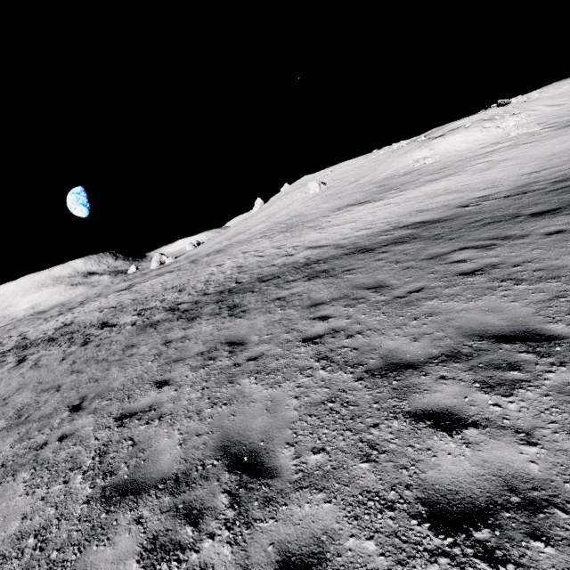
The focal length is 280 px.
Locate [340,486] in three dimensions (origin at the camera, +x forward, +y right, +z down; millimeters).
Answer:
(2865, 560, 2028)

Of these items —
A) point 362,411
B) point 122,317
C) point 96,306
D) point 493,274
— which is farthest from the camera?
point 96,306

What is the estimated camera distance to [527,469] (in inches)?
96.4

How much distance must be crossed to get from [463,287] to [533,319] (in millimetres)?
1887

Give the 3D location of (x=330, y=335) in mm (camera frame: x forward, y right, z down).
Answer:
(6125, 986, 1081)

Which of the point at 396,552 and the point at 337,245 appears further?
the point at 337,245

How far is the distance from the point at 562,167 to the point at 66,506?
77.0ft

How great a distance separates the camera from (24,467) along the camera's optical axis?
5.23 m

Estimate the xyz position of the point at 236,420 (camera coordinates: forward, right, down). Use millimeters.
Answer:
(4430, -754, 2111)

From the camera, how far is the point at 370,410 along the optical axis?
12.2ft

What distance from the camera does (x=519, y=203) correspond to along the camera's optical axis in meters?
11.7

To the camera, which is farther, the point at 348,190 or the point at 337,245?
the point at 348,190

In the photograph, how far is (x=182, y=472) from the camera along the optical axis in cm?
378

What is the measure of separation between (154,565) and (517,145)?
36.4 m

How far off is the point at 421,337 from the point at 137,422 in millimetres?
5416

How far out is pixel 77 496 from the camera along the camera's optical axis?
4012mm

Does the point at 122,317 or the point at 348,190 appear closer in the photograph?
the point at 122,317

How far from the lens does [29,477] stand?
4848mm

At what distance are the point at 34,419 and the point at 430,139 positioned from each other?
4765 cm

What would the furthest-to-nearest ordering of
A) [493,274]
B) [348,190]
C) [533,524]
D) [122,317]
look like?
[348,190]
[122,317]
[493,274]
[533,524]

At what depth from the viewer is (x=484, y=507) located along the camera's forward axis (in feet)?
7.54

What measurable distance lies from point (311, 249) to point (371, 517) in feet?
53.6

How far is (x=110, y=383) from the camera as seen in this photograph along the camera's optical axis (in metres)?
7.84
